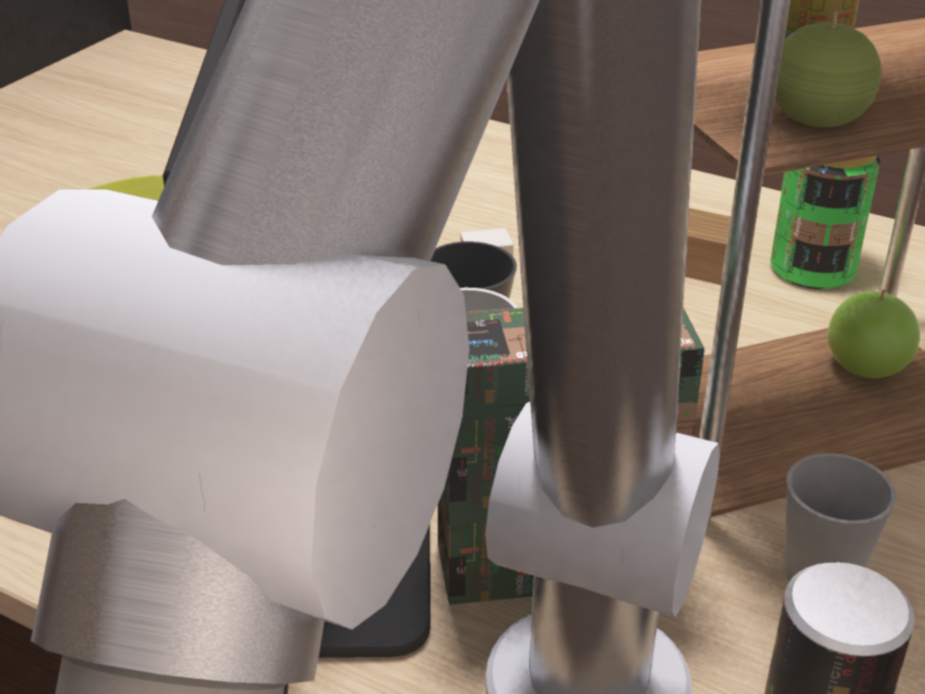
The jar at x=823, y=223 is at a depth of 1210 millimetres.
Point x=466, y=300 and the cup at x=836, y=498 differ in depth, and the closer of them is the cup at x=836, y=498.
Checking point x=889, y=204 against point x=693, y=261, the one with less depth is point x=693, y=261.
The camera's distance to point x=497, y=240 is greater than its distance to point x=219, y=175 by 939 millimetres.
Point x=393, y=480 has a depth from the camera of 346 millimetres.
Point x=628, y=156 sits 507 millimetres from the camera.
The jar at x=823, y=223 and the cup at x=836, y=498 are 359 millimetres apart.
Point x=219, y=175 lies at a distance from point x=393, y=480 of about 90 millimetres.
